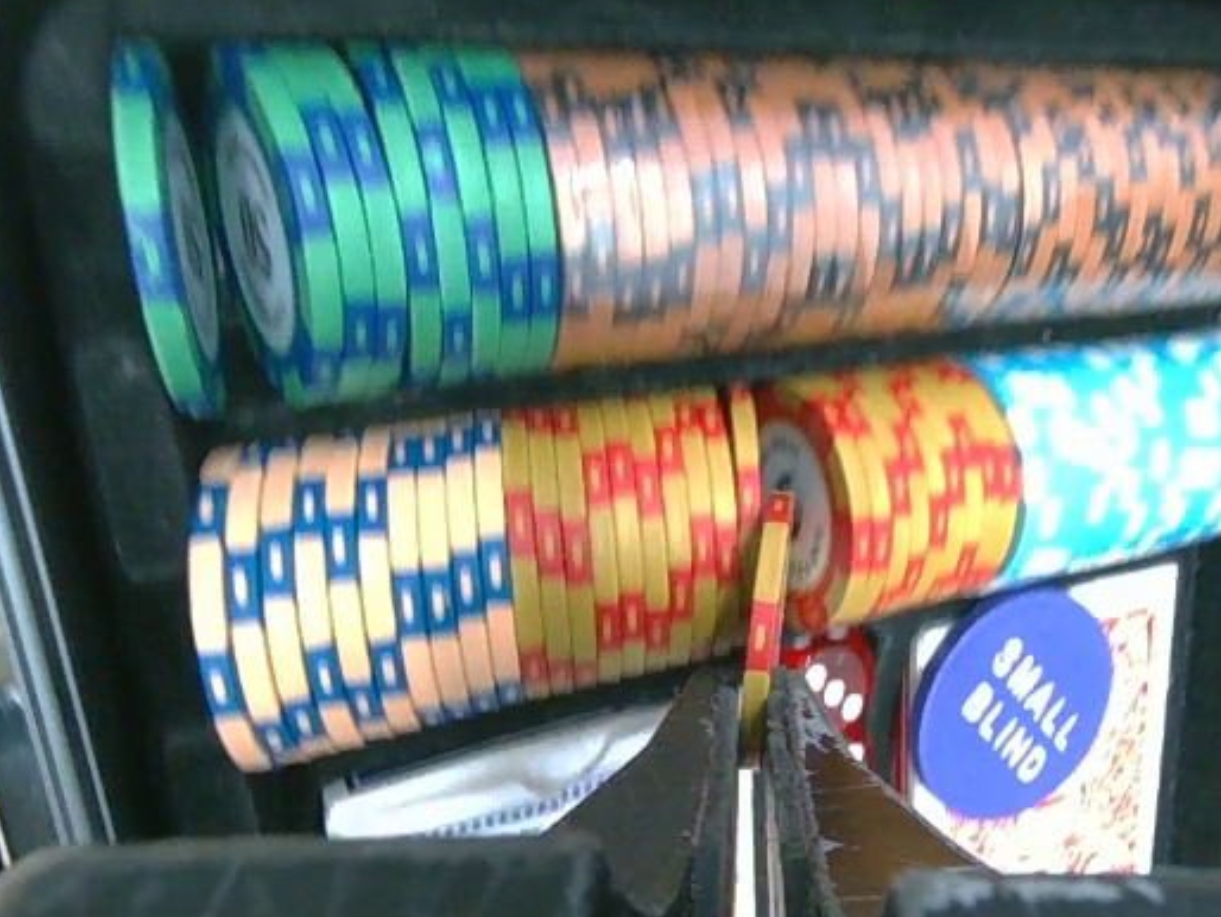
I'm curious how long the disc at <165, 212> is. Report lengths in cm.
It measures roughly 3.7 centimeters.
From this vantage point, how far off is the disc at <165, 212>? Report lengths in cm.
Maybe 9.8 centimeters.
